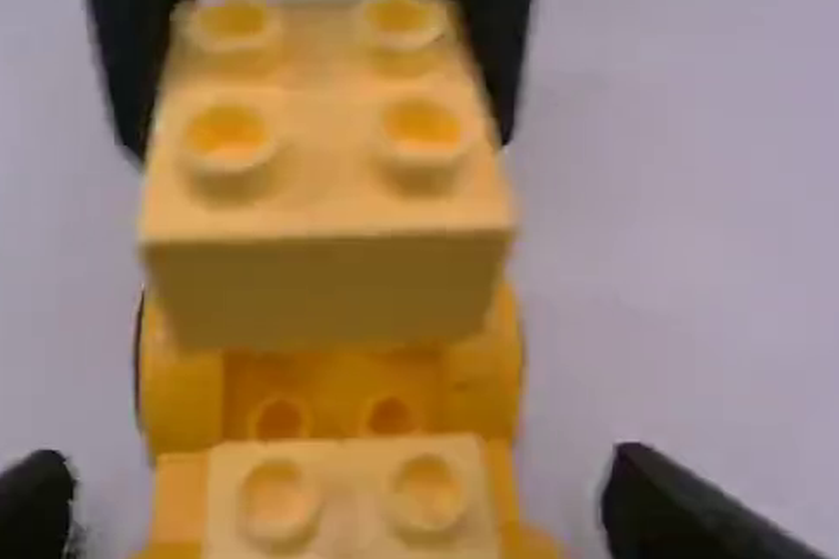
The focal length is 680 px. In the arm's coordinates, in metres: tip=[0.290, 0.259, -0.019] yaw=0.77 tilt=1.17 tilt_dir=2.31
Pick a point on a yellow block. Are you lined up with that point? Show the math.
Yellow block: pixel (327, 289)
Where the gripper would land if lowered straight down: (342, 485)
Offset right in the image ≈ -0.004 m
Offset up in the image ≈ 0.001 m
Image right, in the arm's axes = (cos(yaw), sin(yaw)) = (cos(0.77), sin(0.77)) = (0.718, 0.696)
Image up, in the arm's axes = (-sin(yaw), cos(yaw)) = (-0.696, 0.718)
Move = offset right * image right + offset up * image up = -0.004 * (0.718, 0.696) + 0.001 * (-0.696, 0.718) = (-0.004, -0.002) m
New position = tip + move = (0.290, 0.259) + (-0.004, -0.002) = (0.286, 0.257) m
Length of the move = sqrt((-0.004)^2 + (-0.002)^2) = 0.004 m
Lined up (within 0.02 m)? 0.004 < 0.02, so yes
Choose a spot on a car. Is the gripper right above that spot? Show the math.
Car: pixel (182, 391)
Where the gripper would land if lowered straight down: (342, 485)
Offset right in the image ≈ -0.021 m
Offset up in the image ≈ 0.005 m
Image right, in the arm's axes = (cos(yaw), sin(yaw)) = (cos(0.77), sin(0.77)) = (0.718, 0.696)
Image up, in the arm's axes = (-sin(yaw), cos(yaw)) = (-0.696, 0.718)
Move = offset right * image right + offset up * image up = -0.021 * (0.718, 0.696) + 0.005 * (-0.696, 0.718) = (-0.019, -0.011) m
New position = tip + move = (0.290, 0.259) + (-0.019, -0.011) = (0.271, 0.248) m
Length of the move = sqrt((-0.019)^2 + (-0.011)^2) = 0.022 m
Lined up (within 0.02 m)? 0.022 >= 0.02, so no
